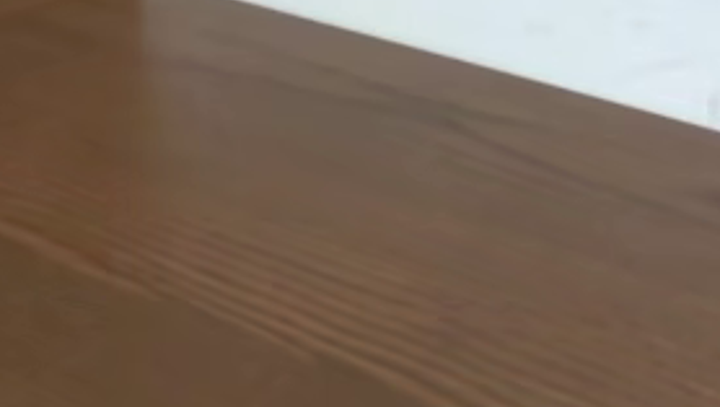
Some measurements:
Quick one: the spot at x=32, y=172 or the spot at x=607, y=102, which is farther out from the camera?
The spot at x=607, y=102
Farther one, the spot at x=151, y=68 or the spot at x=218, y=364?
The spot at x=151, y=68
distance camera the spot at x=260, y=9
Answer in centimeters.
About 71.8 cm
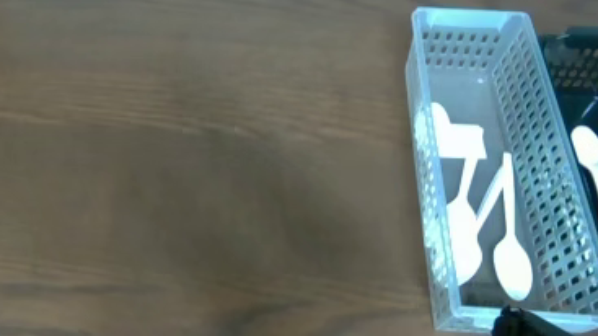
Quick one: the spot at x=479, y=136 or the spot at x=266, y=261, which is farther out from the camera?
The spot at x=479, y=136
distance camera the spot at x=31, y=157
Answer in centimeters.
About 56.3 cm
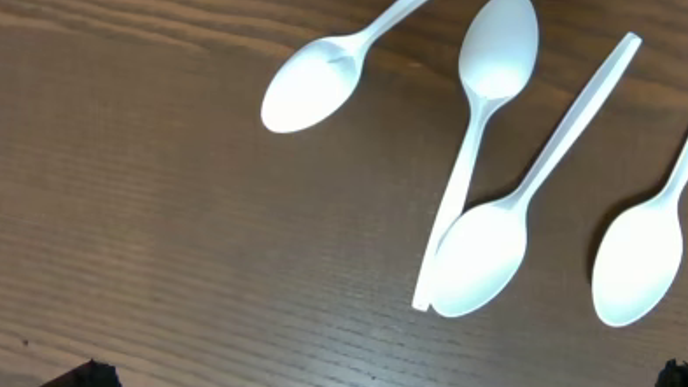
Quick one: the spot at x=4, y=198 or the spot at x=477, y=286, which is farther out from the camera?
The spot at x=4, y=198
distance camera the spot at x=485, y=81
Answer in centimeters.
About 28.1 cm
